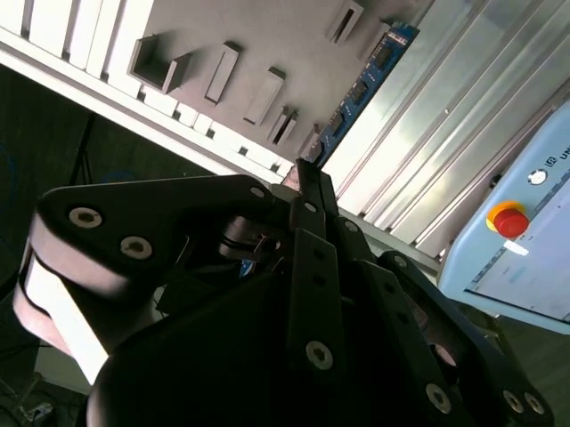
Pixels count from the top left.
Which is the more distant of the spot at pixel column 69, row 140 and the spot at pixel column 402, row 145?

spot at pixel column 69, row 140

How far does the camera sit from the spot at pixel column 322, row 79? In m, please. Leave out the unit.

0.34

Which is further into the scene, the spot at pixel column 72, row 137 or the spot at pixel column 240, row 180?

spot at pixel column 72, row 137

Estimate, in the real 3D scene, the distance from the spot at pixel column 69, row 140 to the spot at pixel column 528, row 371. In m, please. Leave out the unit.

2.45

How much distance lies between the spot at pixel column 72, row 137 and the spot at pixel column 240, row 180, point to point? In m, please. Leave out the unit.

1.39

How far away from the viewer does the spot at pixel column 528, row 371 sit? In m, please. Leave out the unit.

1.87

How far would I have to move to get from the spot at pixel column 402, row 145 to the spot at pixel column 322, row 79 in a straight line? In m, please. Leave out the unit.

0.11

